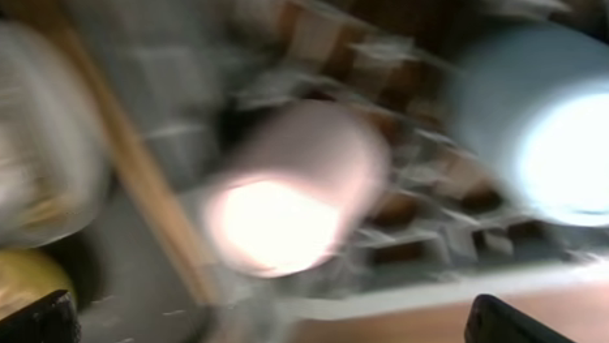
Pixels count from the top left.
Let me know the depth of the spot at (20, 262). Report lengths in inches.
Around 14.6 inches.

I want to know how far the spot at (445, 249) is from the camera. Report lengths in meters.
The camera is 0.276 meters from the spot at (445, 249).

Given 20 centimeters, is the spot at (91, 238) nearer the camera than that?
no

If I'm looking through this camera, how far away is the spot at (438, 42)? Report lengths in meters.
It's 0.238 meters away.

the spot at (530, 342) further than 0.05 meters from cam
yes

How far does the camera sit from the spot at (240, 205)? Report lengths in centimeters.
That's 18.8 centimeters.

